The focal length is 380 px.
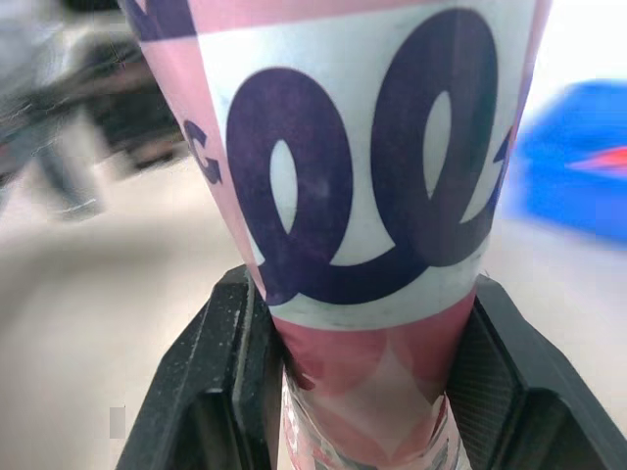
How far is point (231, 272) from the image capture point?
0.248 feet

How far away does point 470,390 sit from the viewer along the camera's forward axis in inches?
2.54

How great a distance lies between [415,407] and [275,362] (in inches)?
1.03

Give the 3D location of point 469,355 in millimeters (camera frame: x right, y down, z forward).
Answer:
(26, 20, 65)

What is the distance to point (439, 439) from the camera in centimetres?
8.0

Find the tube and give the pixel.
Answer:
[361,187]

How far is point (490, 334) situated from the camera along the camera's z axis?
0.061 meters

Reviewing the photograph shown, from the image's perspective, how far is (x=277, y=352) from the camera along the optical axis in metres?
0.066

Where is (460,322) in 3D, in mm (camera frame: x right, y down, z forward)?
(24, 14, 63)

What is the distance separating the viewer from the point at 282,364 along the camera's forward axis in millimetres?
71

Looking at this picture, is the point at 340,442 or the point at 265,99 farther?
the point at 340,442

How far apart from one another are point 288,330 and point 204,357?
0.044 feet

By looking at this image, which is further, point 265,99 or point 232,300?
point 232,300

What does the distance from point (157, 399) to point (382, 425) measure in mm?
39

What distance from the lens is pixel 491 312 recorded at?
0.063 m

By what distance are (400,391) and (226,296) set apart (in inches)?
1.33

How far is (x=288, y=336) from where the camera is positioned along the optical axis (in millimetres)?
62
